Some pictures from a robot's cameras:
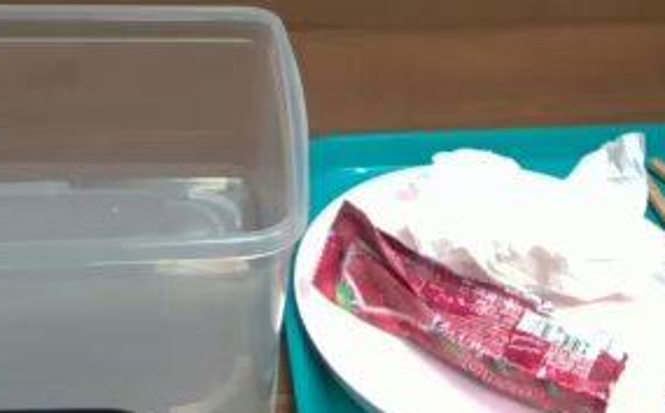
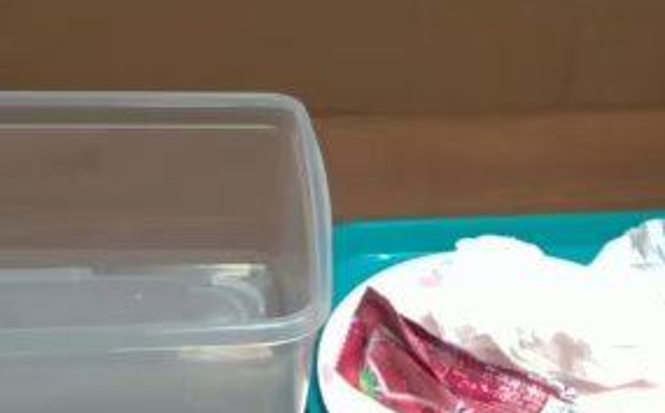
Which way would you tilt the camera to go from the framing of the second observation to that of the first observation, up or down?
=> Down.
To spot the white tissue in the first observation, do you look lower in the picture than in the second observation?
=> No.
